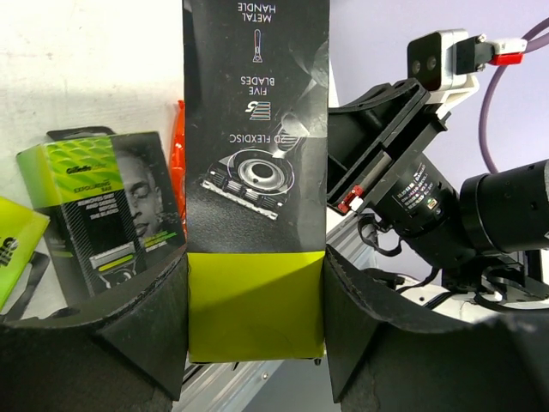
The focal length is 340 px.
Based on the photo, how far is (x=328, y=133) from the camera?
0.23 meters

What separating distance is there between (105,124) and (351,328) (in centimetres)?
34.2

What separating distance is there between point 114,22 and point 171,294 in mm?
334

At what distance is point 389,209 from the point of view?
25.1 cm

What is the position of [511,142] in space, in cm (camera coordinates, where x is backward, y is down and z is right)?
(-63.2, -12.7, 45.3)

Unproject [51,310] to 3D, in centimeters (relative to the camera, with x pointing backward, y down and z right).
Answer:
(-27.2, 8.2, -18.1)

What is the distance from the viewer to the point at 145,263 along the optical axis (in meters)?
0.28

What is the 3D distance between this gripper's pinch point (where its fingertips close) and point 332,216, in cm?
54.6

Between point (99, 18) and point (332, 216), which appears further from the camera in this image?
point (332, 216)

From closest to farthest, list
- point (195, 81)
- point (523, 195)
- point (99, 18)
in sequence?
point (195, 81)
point (523, 195)
point (99, 18)

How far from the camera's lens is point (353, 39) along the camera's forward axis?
733 millimetres

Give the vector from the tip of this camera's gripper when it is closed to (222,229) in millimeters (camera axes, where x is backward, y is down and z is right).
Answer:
(17, -9, -15)

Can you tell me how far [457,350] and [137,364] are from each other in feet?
0.10

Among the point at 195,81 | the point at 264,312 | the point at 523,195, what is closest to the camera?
the point at 264,312

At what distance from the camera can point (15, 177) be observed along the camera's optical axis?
0.845ft

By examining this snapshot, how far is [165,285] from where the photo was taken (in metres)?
0.10

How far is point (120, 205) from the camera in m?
0.27

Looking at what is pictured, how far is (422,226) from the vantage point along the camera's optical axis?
0.829 feet

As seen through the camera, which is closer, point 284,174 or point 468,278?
point 284,174

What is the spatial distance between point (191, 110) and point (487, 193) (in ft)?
0.67

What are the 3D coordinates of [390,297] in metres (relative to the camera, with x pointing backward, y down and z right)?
(-0.087, 0.023, 0.030)

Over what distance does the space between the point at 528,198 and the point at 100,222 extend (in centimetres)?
29.2

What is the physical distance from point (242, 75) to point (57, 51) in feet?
0.81

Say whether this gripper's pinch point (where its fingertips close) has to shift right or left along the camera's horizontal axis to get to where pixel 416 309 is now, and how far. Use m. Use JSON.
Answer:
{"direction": "right", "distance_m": 0.037}

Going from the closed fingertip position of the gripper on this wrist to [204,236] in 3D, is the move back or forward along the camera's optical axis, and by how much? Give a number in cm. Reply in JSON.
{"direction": "back", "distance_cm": 1.8}

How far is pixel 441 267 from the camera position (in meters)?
0.28
